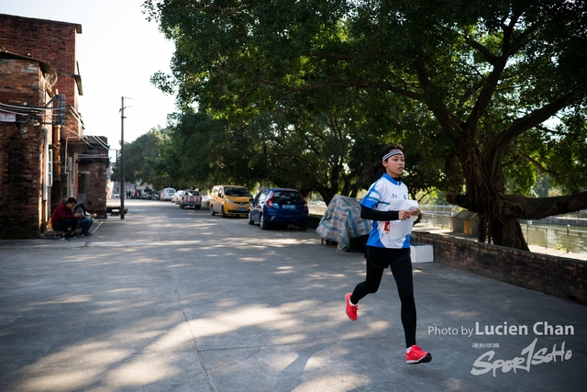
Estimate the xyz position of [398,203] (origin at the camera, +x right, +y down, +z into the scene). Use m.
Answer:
(0.99, 0.07, 4.73)

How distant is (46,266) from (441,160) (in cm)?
1187

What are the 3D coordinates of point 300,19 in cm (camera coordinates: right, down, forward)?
(15, -376, 1070)

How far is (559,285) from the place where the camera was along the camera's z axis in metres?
7.70

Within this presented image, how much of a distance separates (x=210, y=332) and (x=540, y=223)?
33.0 m

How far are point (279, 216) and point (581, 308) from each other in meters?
13.7

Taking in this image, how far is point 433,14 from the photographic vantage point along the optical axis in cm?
1043

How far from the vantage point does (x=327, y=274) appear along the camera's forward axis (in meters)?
9.66

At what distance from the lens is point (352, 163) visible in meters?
24.4

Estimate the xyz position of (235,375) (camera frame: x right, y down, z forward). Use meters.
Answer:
(-0.48, 1.48, 4.14)

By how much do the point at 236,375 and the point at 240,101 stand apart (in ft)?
39.6

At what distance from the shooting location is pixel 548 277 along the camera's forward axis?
7.94 meters

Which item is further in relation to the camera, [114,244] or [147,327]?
[114,244]

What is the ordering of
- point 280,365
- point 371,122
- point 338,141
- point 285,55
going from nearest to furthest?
point 280,365 < point 285,55 < point 371,122 < point 338,141

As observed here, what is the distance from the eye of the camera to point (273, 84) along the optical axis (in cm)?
1435

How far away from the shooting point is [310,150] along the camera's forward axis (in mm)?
28859

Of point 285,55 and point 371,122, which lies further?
point 371,122

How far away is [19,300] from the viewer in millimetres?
6910

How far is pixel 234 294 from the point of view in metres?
7.49

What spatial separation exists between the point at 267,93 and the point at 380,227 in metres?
11.6

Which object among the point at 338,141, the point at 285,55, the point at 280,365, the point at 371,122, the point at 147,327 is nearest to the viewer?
the point at 280,365

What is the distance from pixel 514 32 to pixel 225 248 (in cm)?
994

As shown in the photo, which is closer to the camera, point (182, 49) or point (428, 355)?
point (428, 355)
